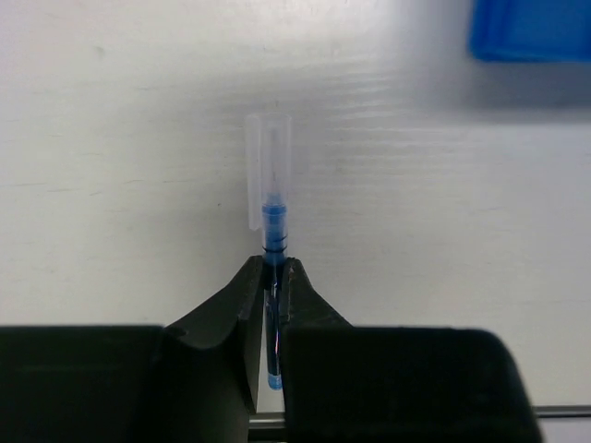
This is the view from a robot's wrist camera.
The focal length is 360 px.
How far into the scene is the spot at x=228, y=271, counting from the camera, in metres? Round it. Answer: 0.20 metres or so.
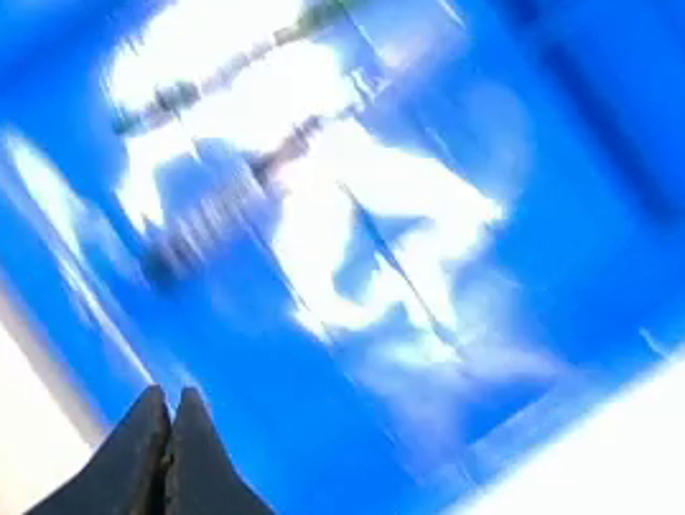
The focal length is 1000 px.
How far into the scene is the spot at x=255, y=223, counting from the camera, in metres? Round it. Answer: 0.33 metres or so.
